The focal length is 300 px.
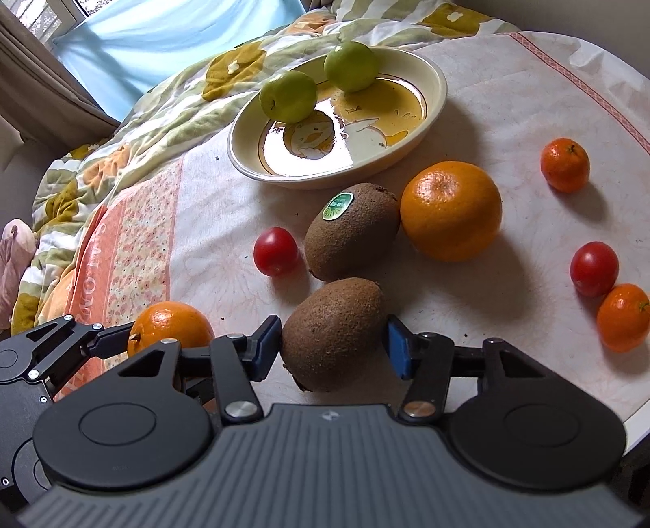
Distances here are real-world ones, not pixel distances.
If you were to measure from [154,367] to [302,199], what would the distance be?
0.592ft

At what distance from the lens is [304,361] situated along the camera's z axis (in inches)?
4.63

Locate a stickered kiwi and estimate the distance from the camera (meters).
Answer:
(352, 232), 0.163 meters

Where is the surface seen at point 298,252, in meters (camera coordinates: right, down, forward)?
(-0.020, 0.001, 0.202)

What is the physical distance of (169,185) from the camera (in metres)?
0.33

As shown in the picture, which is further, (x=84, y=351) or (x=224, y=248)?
(x=224, y=248)

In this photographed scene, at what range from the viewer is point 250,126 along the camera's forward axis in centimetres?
28.1

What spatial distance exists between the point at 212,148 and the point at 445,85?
0.863 ft

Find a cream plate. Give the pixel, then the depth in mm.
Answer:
[441, 87], 199 mm

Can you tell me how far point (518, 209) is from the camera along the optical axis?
17.0 cm

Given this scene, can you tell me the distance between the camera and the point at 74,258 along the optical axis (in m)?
0.71

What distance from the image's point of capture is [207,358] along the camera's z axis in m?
0.09

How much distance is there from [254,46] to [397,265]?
0.92 meters

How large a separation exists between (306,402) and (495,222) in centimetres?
14.3

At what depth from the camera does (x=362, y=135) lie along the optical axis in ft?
0.79

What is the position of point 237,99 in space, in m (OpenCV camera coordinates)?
(-0.247, -0.411, 0.723)

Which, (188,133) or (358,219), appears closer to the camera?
(358,219)

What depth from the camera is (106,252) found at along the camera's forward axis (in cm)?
31.5

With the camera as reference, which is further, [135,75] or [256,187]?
[135,75]

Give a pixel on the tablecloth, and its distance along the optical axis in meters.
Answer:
(508,102), 0.216 meters
